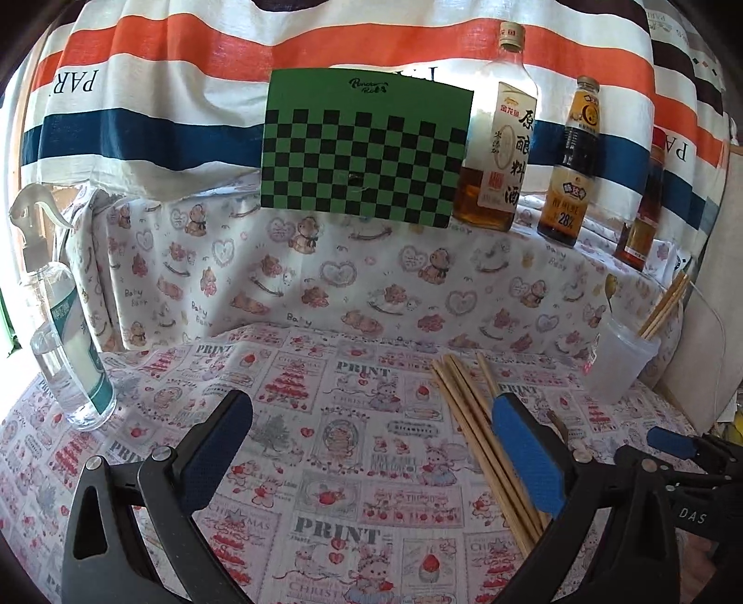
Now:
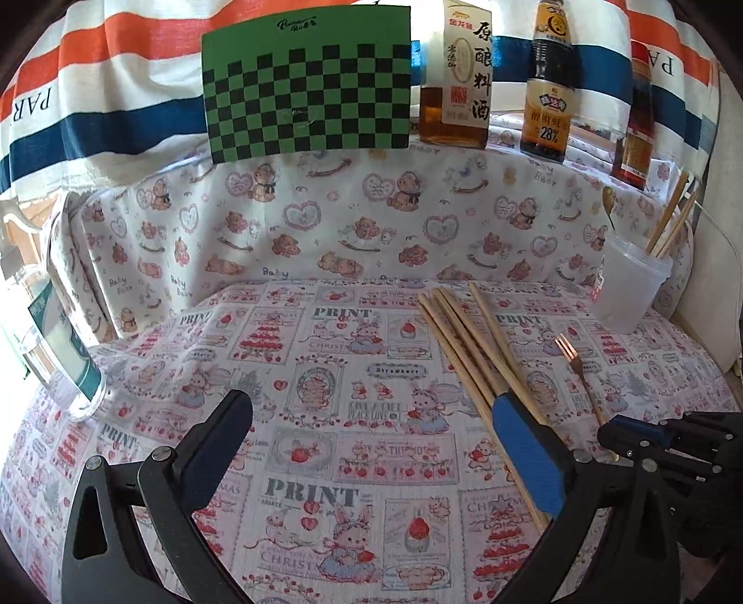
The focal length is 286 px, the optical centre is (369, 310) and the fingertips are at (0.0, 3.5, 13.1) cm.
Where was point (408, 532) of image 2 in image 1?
[422, 567]
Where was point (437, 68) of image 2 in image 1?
[479, 148]
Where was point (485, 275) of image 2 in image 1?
[491, 345]
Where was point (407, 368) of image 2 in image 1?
[421, 427]
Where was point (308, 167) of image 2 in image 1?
[351, 229]
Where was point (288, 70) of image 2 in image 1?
[352, 132]
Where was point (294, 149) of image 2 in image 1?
[343, 211]
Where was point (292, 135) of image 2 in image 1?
[344, 197]
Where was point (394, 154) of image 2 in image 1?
[432, 231]
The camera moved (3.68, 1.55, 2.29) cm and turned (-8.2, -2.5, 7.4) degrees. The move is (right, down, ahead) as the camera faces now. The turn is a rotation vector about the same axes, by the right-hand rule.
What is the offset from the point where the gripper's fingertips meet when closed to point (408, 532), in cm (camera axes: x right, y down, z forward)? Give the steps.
Same point in image 1: (422, 567)
Lens distortion: too large to triangulate
Depth ≈ 11.8 cm
Right of the camera ≈ 2.1 cm
Down from the camera ≈ 11.9 cm
Offset = (right, down, depth) − fingertips = (2.1, 11.9, 11.8) − (0.0, 3.5, 13.1) = (2.1, 8.4, -1.3) cm
Is that point where the fingertips would close? no
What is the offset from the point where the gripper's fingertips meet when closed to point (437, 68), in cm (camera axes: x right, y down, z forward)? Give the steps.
Same point in image 1: (479, 148)
Lens distortion: noticeable, but triangulation still works here
With the camera's turn undone = (479, 148) rotated by (8.2, 2.5, -7.4) degrees = (479, 69)
Parallax in x = 479 − 437 = 42 px
Pixels from centre = 479 − 369 = 110 px
Depth = (focal length × move right − pixels from centre × move ahead) / parallax = (286 × 3.68 − 110 × 2.29) / 42 = (1052.48 − 251.9) / 42 = 800.58 / 42 = 19.1 cm
Right of the camera ≈ 6.3 cm
Down from the camera ≈ -22.7 cm
Offset = (right, down, depth) − fingertips = (6.3, -22.7, 19.1) − (0.0, 3.5, 13.1) = (6.3, -26.2, 6.0) cm
Is that point where the fingertips would close? no
